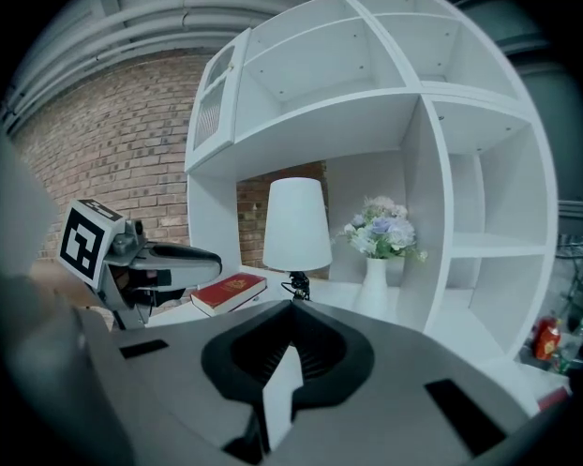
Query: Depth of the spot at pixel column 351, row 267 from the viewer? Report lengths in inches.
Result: 34.4 inches, roughly.
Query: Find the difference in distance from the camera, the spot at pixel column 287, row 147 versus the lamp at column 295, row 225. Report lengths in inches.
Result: Looks like 4.0 inches.
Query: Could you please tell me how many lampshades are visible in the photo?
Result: One lampshade.
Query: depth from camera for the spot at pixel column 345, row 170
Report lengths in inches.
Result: Roughly 33.5 inches from the viewpoint.
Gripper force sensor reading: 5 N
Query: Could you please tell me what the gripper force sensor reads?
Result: 5 N
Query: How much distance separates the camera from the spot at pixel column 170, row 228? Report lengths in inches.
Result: 24.4 inches or so.
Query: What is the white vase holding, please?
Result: The white vase has a bunch of pale flowers in it.
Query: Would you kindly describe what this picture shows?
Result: A wrist or hand-held gripper camera looks toward a white shelving unit with a lamp, a red book and a vase of flowers, with a brick wall behind and another gripper at the left.
